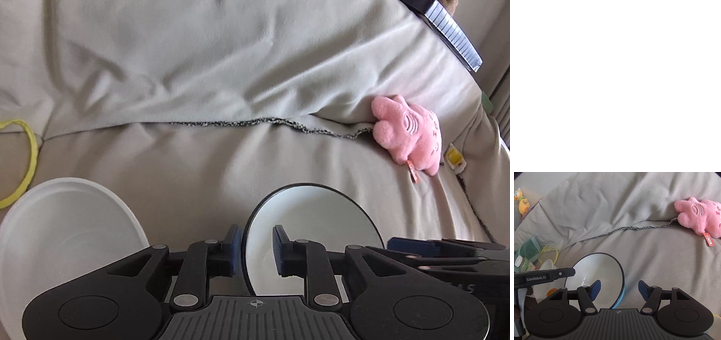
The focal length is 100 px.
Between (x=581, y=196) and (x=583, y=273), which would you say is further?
(x=581, y=196)

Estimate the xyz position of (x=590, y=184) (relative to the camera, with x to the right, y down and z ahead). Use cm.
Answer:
(-9.5, -25.0, 24.1)

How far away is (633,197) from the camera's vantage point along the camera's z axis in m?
0.26

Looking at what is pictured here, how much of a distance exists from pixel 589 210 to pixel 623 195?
0.14m

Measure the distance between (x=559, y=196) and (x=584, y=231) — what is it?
7.89 inches

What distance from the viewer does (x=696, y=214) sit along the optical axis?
0.20 metres

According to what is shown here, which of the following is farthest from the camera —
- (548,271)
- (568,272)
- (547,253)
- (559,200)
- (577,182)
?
(547,253)

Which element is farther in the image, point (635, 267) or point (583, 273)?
point (635, 267)

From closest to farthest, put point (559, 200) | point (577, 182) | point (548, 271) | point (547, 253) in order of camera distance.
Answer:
point (548, 271)
point (577, 182)
point (559, 200)
point (547, 253)

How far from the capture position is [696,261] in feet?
0.63

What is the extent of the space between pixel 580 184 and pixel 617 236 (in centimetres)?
23.8

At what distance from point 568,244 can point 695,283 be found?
0.52 metres

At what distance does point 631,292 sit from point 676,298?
0.15m

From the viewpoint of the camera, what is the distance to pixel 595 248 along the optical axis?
322mm

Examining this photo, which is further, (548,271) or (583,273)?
(583,273)

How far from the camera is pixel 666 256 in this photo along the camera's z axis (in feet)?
0.75

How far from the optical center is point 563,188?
0.797ft

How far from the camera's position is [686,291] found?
0.17 metres

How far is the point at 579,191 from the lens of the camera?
25.9cm

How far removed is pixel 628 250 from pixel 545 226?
464 mm

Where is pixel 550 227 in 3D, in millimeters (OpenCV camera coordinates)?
(-369, -171, 399)

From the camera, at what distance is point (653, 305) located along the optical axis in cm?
6.2

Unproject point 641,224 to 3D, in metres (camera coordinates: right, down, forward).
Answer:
(0.082, -0.125, 0.328)
